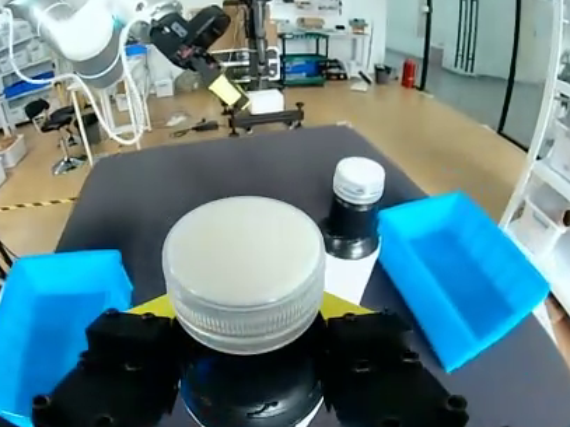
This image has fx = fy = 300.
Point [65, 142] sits 208.3 centimetres from the camera.
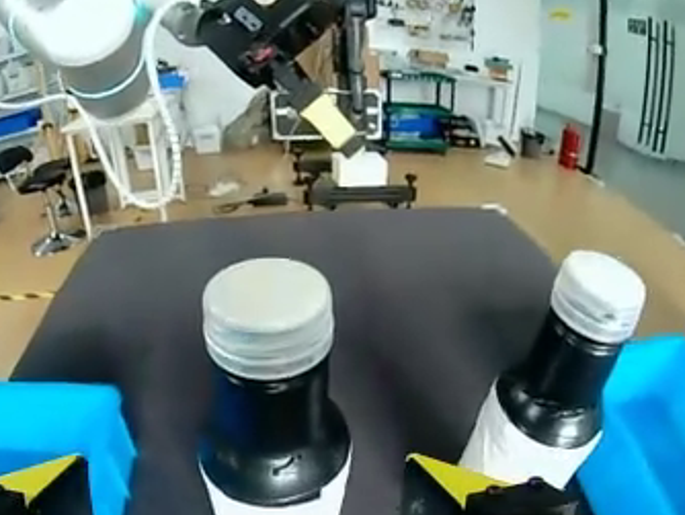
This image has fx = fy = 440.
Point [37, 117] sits 317.2 centimetres from the camera.
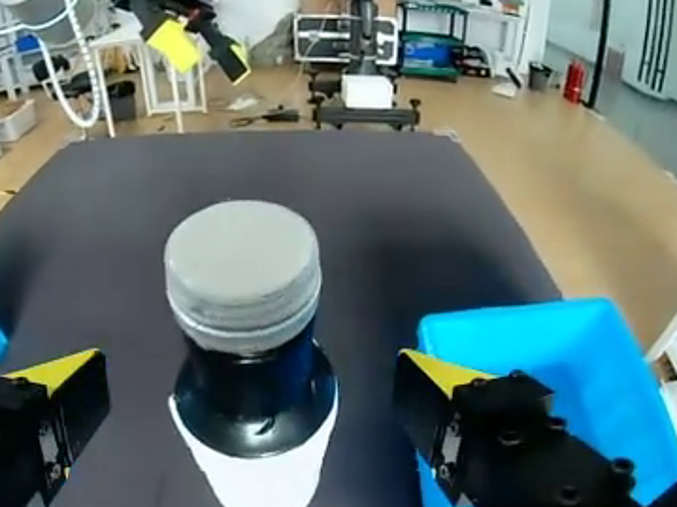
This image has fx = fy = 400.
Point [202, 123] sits 248.3 centimetres from the camera.
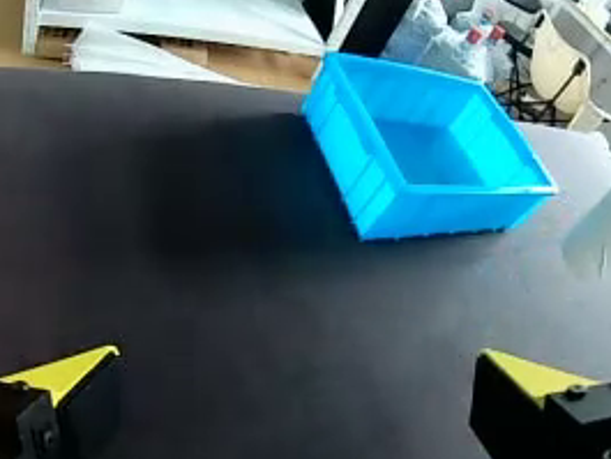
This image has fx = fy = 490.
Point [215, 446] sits 25.8 centimetres from the camera.
